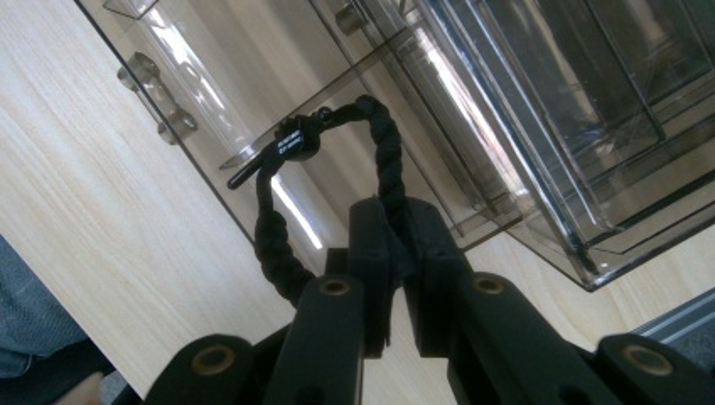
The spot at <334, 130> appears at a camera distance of 184 millimeters.
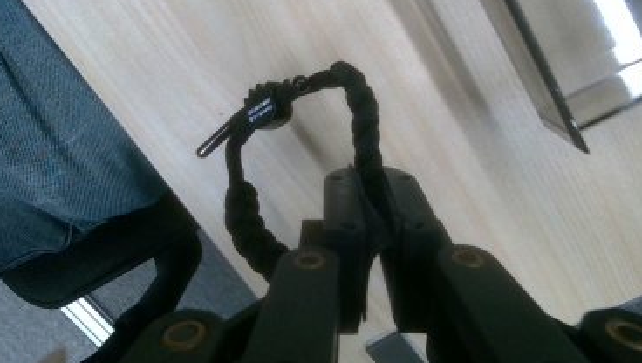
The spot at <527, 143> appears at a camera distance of 157 millimeters.
